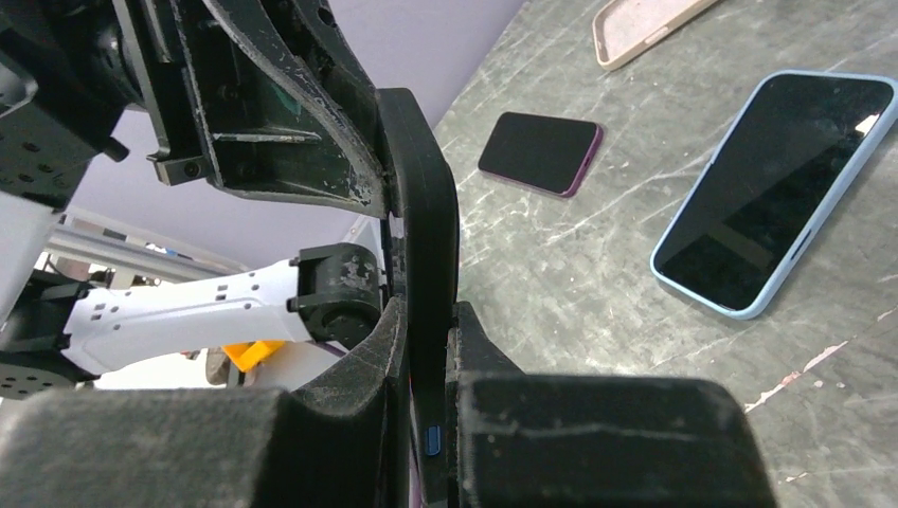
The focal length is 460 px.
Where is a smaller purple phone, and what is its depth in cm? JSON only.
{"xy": [542, 151], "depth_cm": 44.1}
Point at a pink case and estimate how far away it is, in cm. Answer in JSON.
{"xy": [647, 23], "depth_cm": 39.6}
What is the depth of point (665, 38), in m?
0.38
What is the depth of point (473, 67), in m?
0.63
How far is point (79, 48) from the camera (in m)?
0.21
